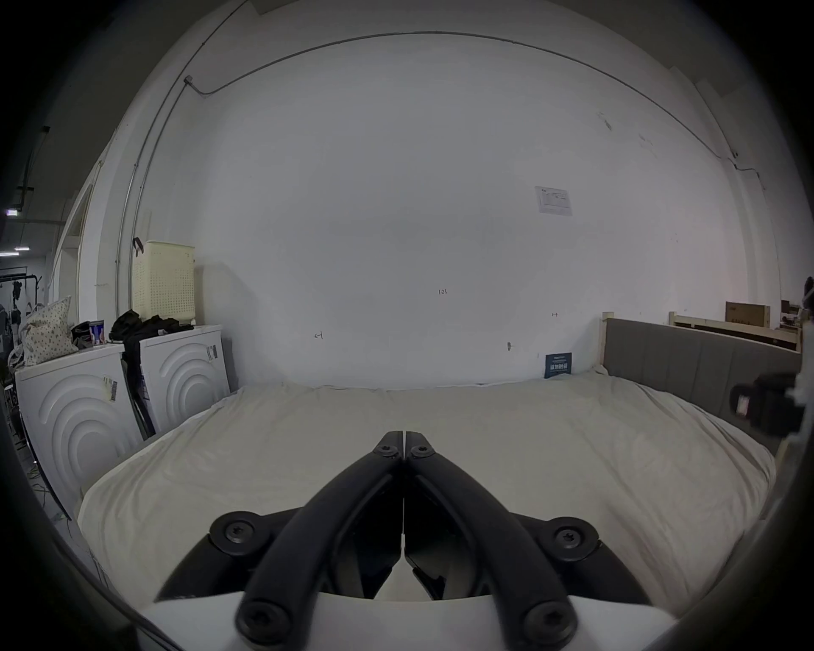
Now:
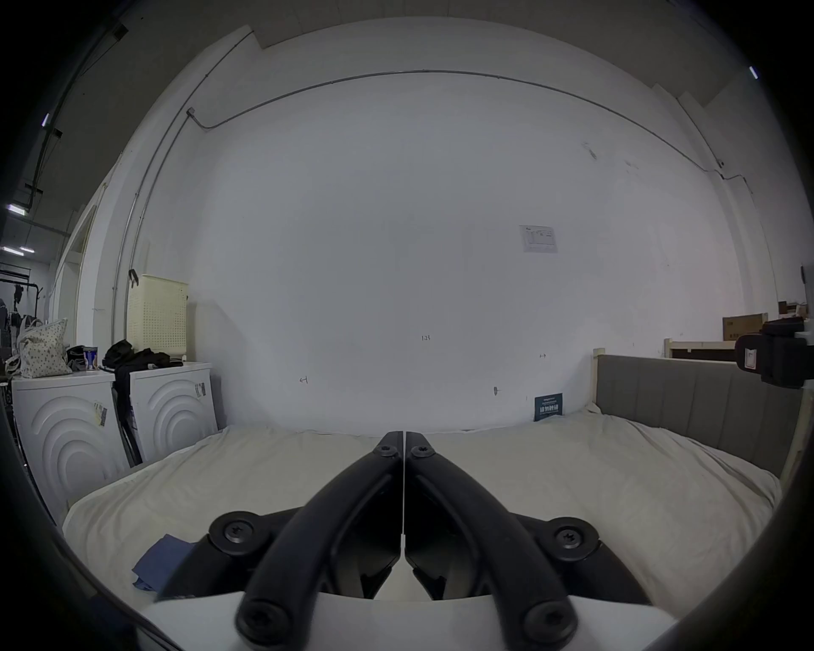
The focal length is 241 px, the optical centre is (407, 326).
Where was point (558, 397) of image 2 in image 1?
[568, 356]
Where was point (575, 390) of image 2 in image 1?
[584, 350]
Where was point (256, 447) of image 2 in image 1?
[273, 405]
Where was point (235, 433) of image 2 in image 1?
[250, 393]
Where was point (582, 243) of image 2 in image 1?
[595, 209]
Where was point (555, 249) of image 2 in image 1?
[569, 212]
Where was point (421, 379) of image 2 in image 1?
[437, 332]
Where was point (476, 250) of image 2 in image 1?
[492, 207]
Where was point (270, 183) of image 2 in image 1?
[278, 141]
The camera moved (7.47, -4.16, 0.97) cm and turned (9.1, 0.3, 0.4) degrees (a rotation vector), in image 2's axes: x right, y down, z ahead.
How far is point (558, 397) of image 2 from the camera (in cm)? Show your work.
In image 1: (568, 356)
Lens distortion: too large to triangulate
Estimated depth ≈ 110.9 cm
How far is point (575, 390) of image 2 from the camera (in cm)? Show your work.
In image 1: (584, 350)
Lens distortion: too large to triangulate
Estimated depth ≈ 110.7 cm
